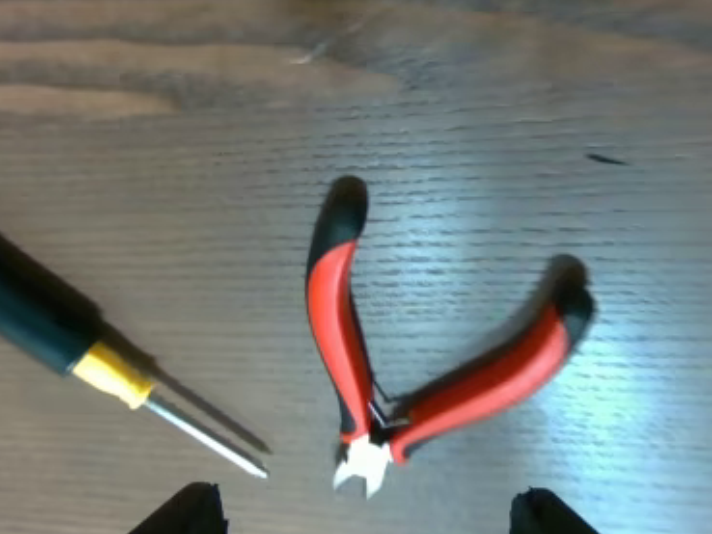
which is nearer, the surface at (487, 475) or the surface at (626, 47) the surface at (626, 47)
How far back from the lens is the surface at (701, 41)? about 14.1 centimetres
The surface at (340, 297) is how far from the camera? about 17.5 centimetres
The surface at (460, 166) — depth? about 16.3 centimetres
